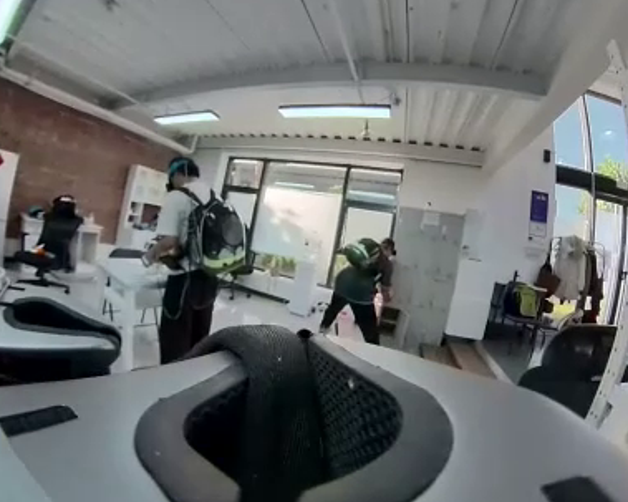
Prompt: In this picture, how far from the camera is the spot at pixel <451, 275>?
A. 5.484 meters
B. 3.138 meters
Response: B.

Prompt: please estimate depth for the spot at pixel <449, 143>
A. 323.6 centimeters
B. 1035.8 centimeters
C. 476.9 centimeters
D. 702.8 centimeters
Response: A.

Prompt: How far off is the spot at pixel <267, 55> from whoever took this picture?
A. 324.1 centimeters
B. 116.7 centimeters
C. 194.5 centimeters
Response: C.

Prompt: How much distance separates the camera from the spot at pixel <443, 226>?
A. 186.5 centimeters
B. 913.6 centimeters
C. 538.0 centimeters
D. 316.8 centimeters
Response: D.

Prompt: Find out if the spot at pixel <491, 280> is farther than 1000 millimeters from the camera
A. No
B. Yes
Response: B.

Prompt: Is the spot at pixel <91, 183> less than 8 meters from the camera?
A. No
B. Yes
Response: B.

